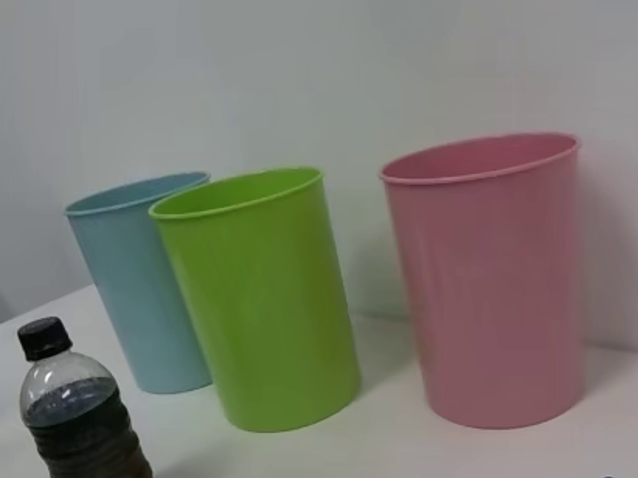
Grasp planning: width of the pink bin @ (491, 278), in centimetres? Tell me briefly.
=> Width-wise, the pink bin @ (491, 278) comes in at 14.6 centimetres.
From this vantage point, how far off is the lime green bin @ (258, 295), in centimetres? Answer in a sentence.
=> From the viewpoint of this photo, the lime green bin @ (258, 295) is 53.9 centimetres away.
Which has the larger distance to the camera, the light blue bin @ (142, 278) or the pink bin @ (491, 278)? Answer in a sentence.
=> Given the light blue bin @ (142, 278) and the pink bin @ (491, 278), the farther one from the lens is the light blue bin.
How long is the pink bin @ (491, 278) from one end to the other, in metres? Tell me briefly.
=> Physically, the pink bin @ (491, 278) is about 0.270 metres in length.
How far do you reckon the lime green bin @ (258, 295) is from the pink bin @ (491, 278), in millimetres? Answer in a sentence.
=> The lime green bin @ (258, 295) and the pink bin @ (491, 278) sit about 203 millimetres from each other.
